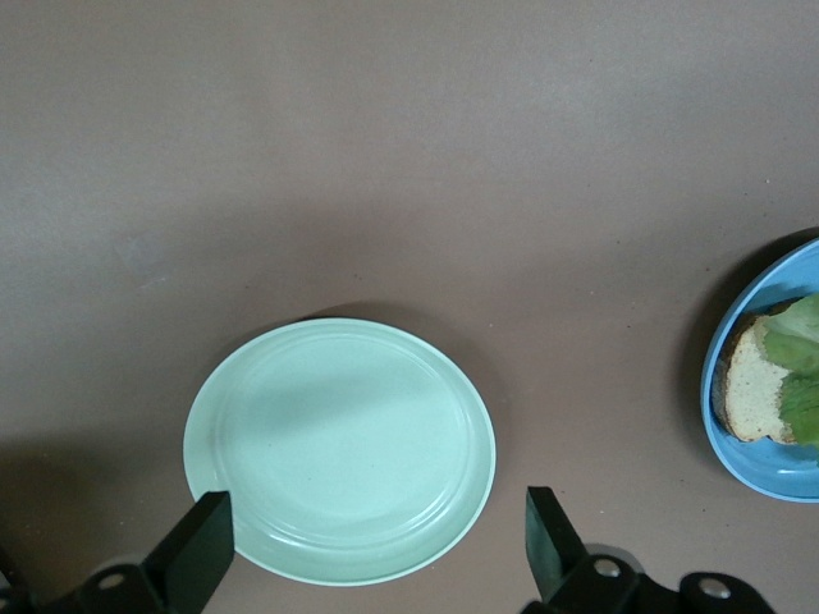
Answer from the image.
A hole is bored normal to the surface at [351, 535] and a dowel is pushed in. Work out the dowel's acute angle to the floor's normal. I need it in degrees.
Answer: 18
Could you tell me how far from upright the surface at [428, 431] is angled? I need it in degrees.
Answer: 83
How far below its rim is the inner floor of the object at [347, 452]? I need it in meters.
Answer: 0.022
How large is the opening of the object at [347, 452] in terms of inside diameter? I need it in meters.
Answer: 0.189
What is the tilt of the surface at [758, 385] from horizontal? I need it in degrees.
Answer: 4
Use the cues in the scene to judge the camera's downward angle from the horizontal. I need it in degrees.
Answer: 73
